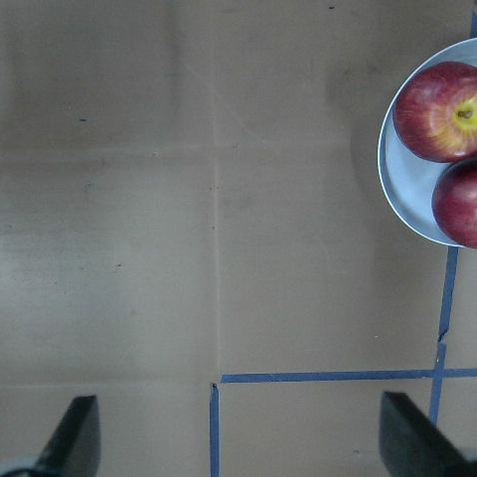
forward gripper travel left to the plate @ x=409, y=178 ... 28.3 centimeters
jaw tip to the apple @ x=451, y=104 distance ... 30.6 centimeters
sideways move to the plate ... right: 17.9 centimeters
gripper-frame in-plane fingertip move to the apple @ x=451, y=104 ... right: 17.6 centimeters; up: 14.0 centimeters
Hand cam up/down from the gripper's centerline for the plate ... up
